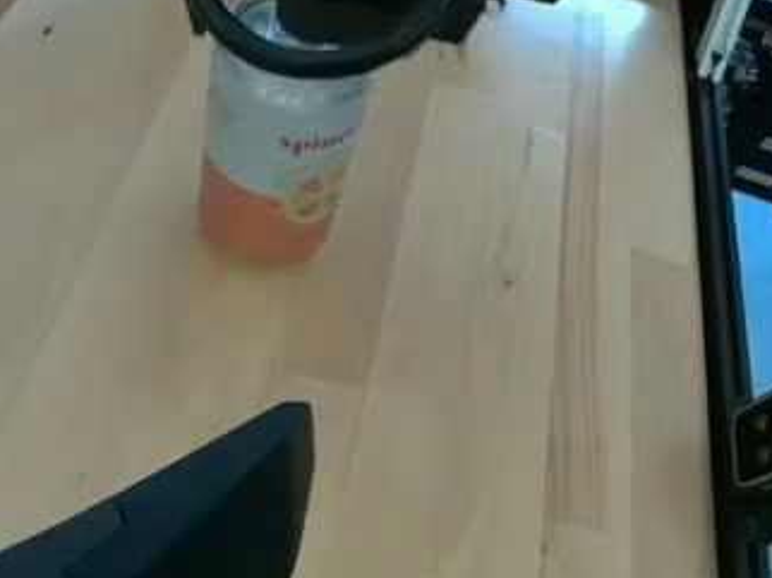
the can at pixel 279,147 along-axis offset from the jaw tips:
0.224 m
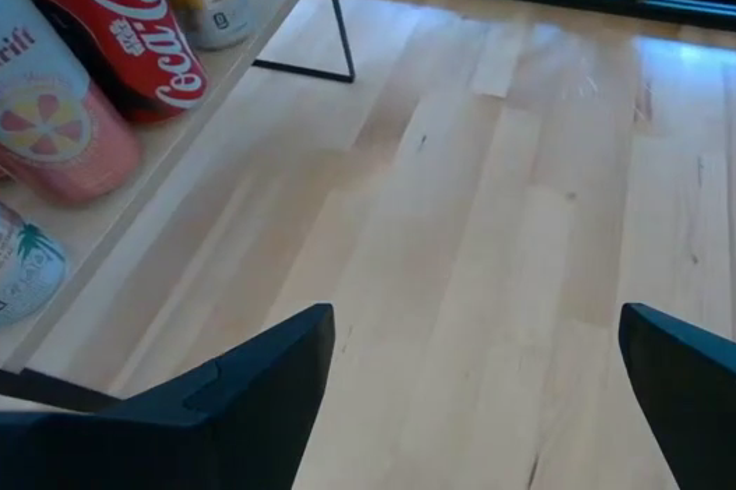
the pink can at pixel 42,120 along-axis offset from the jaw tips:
0.129 m
